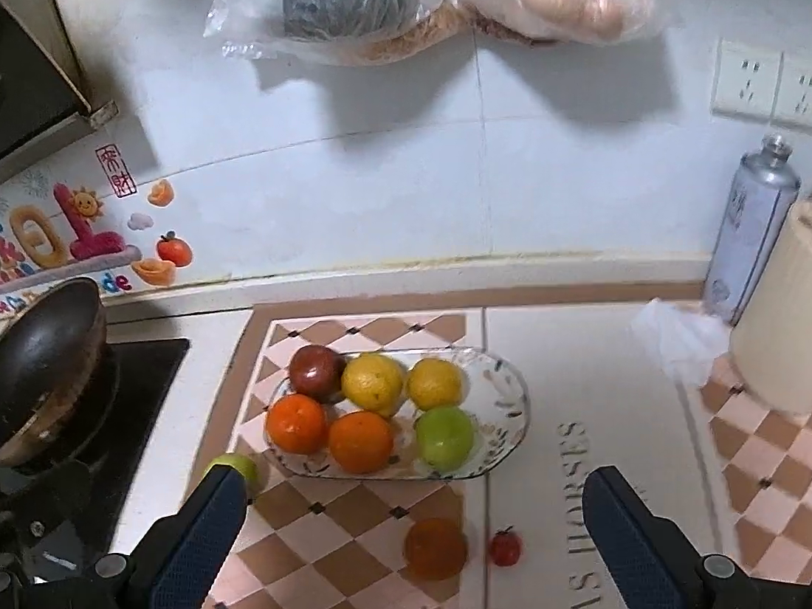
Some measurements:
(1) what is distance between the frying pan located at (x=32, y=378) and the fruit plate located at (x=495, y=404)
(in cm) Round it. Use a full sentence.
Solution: The real-world distance between the frying pan located at (x=32, y=378) and the fruit plate located at (x=495, y=404) is approximately 67 cm.
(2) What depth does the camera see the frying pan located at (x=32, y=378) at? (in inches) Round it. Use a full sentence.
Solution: The distance between the lens and the frying pan located at (x=32, y=378) is 20 in.
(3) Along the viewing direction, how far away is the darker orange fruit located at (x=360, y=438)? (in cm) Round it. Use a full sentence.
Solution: The darker orange fruit located at (x=360, y=438) appears at a camera distance of 41 cm.
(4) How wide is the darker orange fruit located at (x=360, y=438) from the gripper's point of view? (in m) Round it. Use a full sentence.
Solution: The breadth of the darker orange fruit located at (x=360, y=438) is about 0.06 m.
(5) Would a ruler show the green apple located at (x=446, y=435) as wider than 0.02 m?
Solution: yes
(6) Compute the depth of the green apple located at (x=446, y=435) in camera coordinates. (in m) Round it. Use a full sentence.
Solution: Measured from the camera, the green apple located at (x=446, y=435) is 0.40 m away.
